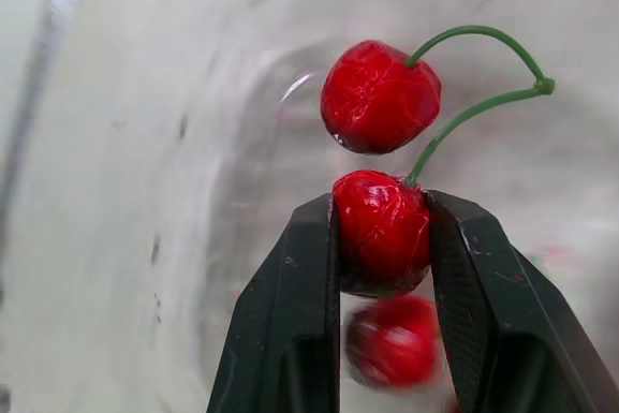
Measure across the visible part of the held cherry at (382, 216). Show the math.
True span: about 2.6 cm
Edge pixels: (376, 172), (394, 290)
Span in pixels = sqrt((394 - 376)^2 + (290 - 172)^2) = 119 px
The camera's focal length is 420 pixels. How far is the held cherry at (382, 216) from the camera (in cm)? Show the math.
Distance = focal length * true span / span in pixels = 420 * 2.6 / 119 = 9.2 cm
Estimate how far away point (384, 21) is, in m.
0.135
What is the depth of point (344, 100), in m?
0.105
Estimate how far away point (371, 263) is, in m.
0.087
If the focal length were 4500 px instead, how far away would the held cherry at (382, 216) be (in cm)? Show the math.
Distance = focal length * true span / span in pixels = 4500 * 2.6 / 119 = 98.3 cm
